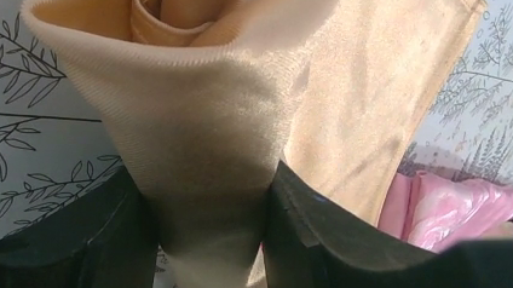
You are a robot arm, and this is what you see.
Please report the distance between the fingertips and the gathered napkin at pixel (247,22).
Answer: About 6.2 cm
